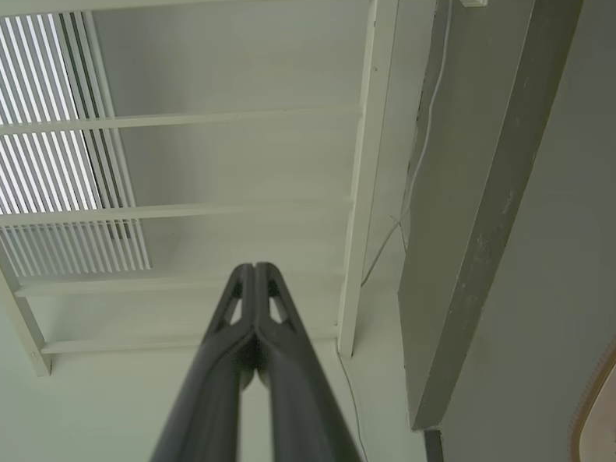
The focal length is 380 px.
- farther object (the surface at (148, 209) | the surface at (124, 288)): The surface at (124, 288)
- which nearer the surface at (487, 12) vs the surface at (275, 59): The surface at (487, 12)
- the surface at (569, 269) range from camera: 64 cm
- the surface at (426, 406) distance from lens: 102 cm
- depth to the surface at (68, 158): 82 cm
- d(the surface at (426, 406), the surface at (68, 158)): 107 cm
